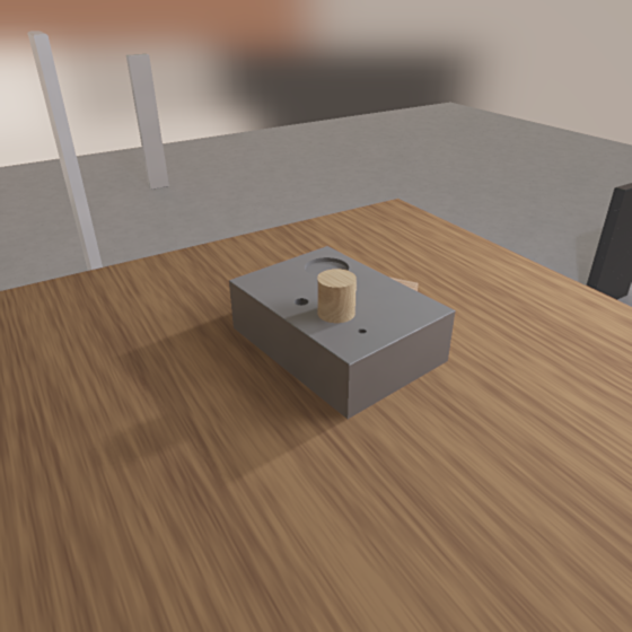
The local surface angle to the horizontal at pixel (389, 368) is 90°.
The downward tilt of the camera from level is 32°.
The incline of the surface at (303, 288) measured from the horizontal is 0°.
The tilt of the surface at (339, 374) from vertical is 0°.
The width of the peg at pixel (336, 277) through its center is 3.3 cm.
